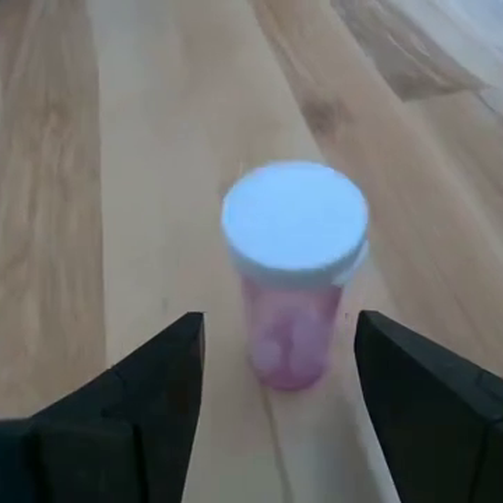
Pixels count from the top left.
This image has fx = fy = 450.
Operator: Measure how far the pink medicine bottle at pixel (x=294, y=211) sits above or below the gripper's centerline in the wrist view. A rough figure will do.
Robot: In the tool frame, the up-or-down offset from the tool line to the pink medicine bottle at pixel (x=294, y=211) is 3 cm up.
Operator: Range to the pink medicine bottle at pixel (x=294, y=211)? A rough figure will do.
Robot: The z-distance from the camera to the pink medicine bottle at pixel (x=294, y=211) is 8 cm.
